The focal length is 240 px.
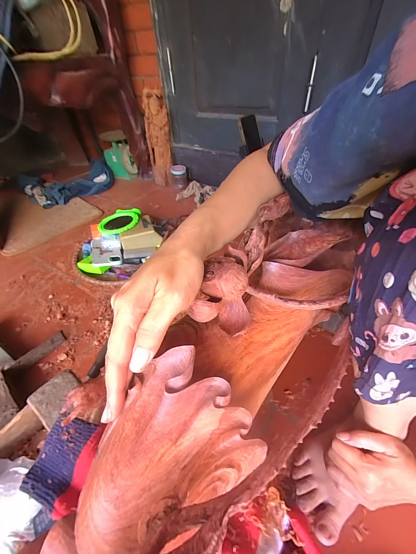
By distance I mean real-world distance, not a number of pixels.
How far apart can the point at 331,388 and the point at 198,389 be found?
0.13m

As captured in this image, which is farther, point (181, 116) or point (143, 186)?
point (143, 186)

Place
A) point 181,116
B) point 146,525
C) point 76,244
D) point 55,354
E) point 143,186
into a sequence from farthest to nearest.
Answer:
point 143,186 → point 181,116 → point 76,244 → point 55,354 → point 146,525

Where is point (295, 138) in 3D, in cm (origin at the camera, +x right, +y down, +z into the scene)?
(9.5, -15.0, 25.7)

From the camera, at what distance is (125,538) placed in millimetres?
133

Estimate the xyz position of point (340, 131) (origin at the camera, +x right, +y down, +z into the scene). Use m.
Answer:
(0.110, -0.121, 0.197)

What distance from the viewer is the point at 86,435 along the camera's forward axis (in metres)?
0.26

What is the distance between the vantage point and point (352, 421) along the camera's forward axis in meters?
0.37

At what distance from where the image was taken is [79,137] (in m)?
1.19

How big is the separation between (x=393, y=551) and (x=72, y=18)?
1394 millimetres

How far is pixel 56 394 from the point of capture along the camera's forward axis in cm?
33.7

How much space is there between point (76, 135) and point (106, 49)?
417 millimetres

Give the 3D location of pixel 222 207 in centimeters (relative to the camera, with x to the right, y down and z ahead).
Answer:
(1.4, -7.1, 24.3)

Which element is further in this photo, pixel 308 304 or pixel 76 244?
pixel 76 244

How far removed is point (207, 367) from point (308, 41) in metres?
0.98

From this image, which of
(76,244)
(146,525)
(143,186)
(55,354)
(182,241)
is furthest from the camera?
(143,186)

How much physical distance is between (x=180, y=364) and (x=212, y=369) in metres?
0.04

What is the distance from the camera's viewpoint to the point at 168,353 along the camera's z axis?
182mm

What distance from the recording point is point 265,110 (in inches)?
31.95

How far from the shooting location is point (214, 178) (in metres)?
1.07

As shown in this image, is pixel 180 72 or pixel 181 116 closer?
pixel 180 72

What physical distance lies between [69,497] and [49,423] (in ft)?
0.38

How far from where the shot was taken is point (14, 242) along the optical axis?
82.5 cm
